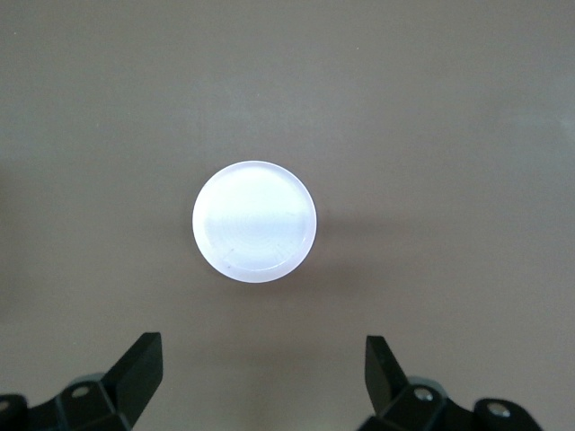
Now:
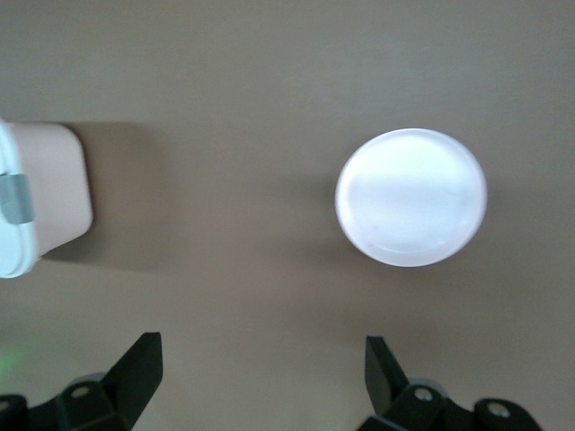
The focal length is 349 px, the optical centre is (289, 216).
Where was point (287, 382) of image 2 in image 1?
[161, 415]
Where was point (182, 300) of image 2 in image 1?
[36, 348]
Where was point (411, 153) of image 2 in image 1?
[254, 181]
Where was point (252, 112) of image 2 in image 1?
[106, 148]
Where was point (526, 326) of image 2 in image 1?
[363, 321]
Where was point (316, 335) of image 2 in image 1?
[186, 361]
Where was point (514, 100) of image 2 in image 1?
[330, 137]
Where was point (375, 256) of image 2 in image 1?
[234, 276]
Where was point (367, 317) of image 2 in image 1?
[233, 335]
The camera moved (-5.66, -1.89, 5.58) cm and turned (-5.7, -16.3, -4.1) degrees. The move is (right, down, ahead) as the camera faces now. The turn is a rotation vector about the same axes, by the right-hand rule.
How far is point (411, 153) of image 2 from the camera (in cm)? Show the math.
Match in image 1: (254, 181)
Lens distortion: small
Without the rotation = (254, 181) rotated by (5.7, 16.3, 4.1) degrees = (358, 146)
Parallax in x = 358 - 411 = -53 px
Pixels from centre = 358 - 289 = 69 px
Depth = (focal length * move right - pixels from centre * move ahead) / parallax = (349 * (-5.66) - 69 * 5.58) / (-53) = (-1975.34 - 385.02) / (-53) = -2360.36 / (-53) = 44.5 cm
